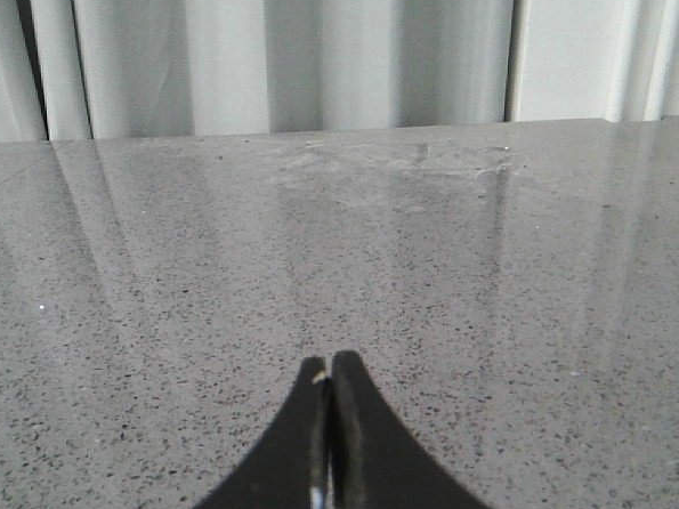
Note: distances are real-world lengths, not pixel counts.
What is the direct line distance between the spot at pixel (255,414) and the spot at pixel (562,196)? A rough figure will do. approx 34 cm
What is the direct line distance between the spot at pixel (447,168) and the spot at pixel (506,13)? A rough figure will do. approx 24 cm
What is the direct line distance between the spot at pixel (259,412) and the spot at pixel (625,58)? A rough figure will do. approx 63 cm
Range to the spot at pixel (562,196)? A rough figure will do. Estimated at 47 cm.
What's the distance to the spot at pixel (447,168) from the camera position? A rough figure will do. The depth is 56 cm.
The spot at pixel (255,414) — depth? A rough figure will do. That's 24 cm.
